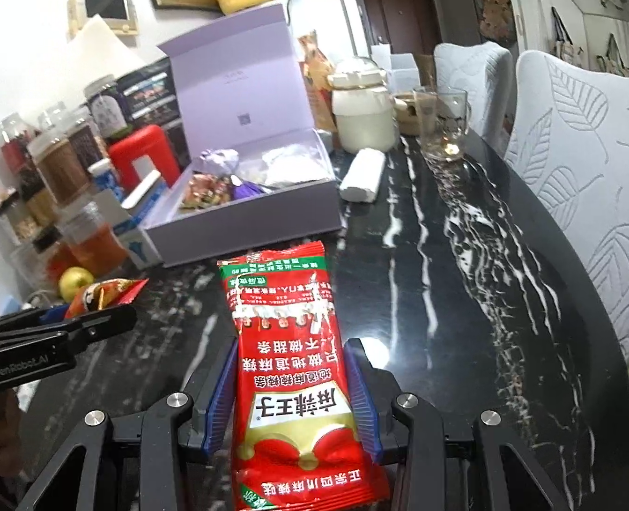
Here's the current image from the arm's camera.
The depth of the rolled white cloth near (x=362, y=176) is 35.8 cm.
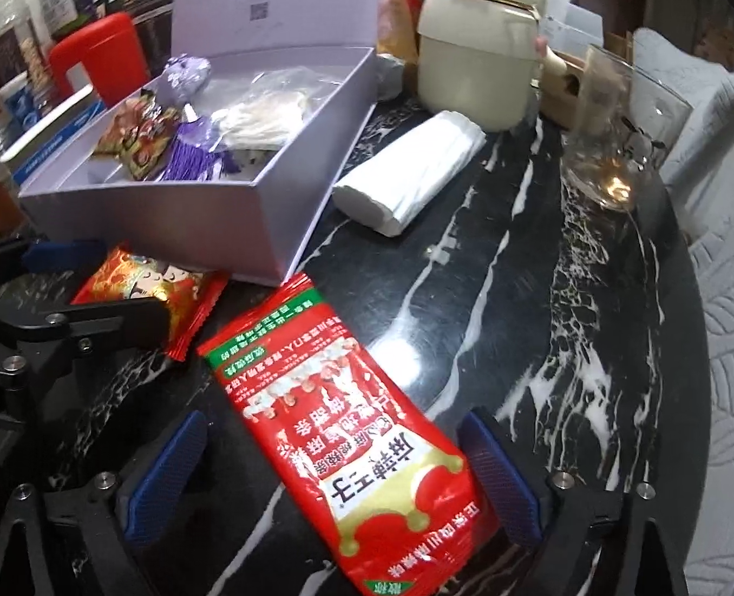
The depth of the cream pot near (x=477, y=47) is 17.8 cm.
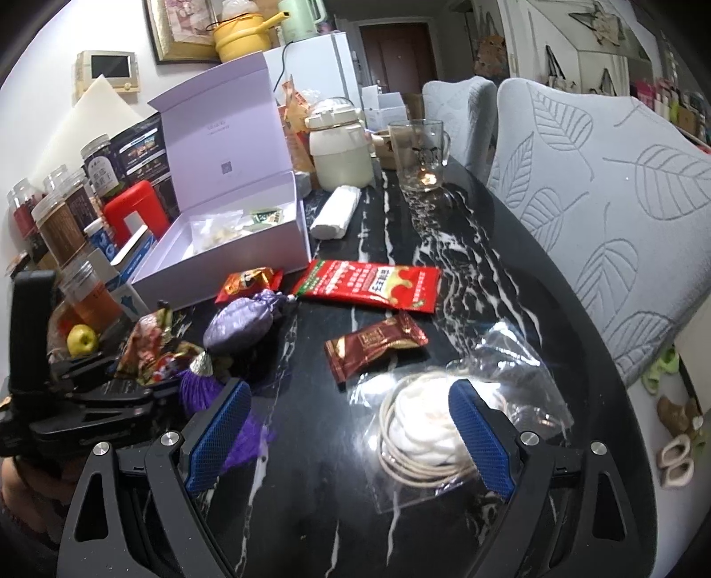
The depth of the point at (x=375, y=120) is 75.7 cm.
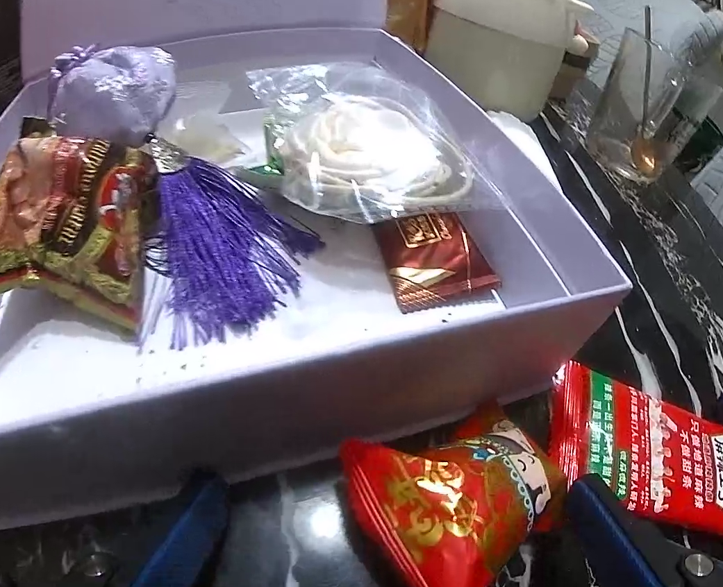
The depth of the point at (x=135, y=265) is 14.0 cm.
